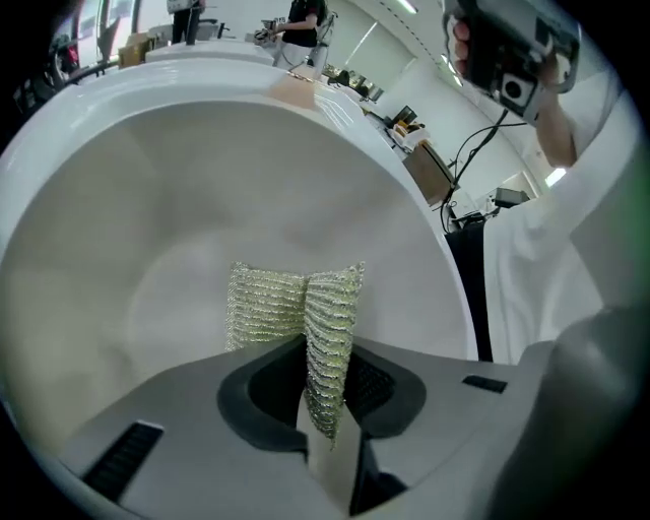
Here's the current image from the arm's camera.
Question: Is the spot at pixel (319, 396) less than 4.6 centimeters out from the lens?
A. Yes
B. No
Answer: B. No

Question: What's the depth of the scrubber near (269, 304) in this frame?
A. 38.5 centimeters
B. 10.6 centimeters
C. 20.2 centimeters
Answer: B. 10.6 centimeters

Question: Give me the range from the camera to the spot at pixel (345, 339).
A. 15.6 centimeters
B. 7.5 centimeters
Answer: B. 7.5 centimeters

